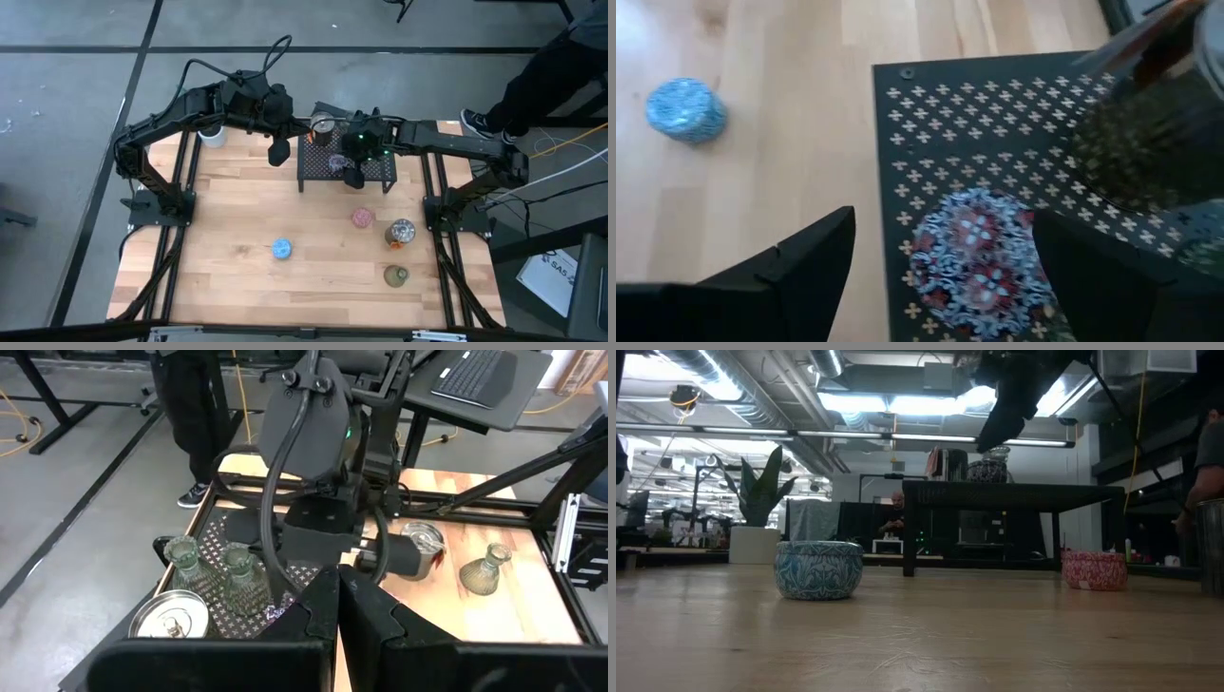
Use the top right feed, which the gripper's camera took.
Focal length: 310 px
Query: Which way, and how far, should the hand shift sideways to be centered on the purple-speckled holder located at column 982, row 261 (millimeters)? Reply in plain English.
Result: Roughly 16 millimeters right for the purple-speckled holder located at column 982, row 261.
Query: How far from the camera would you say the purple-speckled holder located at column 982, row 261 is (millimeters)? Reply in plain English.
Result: 128 millimeters.
